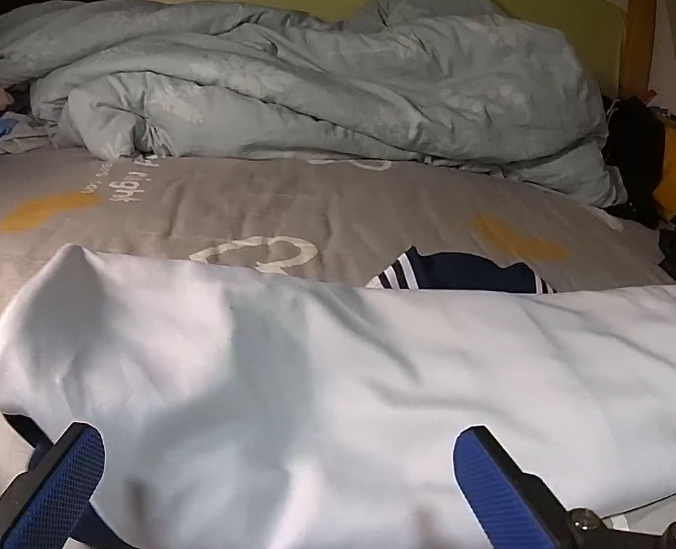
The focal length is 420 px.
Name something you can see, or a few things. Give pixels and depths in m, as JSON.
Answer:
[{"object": "grey bed sheet", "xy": [210, 207], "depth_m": 0.478}, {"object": "crumpled pale duvet", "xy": [312, 78], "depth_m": 0.613}, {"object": "large white garment", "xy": [380, 383], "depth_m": 0.223}]

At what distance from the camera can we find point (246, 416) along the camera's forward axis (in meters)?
0.17

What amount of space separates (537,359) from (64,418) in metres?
0.26

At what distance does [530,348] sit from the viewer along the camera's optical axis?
0.26 m

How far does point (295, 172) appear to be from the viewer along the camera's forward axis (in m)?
0.60

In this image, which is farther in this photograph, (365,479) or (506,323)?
(506,323)

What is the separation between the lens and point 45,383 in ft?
0.42

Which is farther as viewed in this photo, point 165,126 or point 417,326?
point 165,126

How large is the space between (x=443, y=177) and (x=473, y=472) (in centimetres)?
62.1

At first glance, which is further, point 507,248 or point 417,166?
point 417,166

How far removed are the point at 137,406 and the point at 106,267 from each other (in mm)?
99

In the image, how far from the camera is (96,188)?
0.48 metres

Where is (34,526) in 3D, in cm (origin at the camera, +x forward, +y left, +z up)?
(5.6, 5.9, -5.1)

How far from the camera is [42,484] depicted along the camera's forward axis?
0.06 meters

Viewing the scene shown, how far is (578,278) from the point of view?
1.446 feet

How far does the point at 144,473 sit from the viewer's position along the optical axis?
13.3 centimetres

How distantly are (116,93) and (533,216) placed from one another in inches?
26.43

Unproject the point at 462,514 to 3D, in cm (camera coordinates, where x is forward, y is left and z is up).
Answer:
(15.6, -5.8, -10.3)
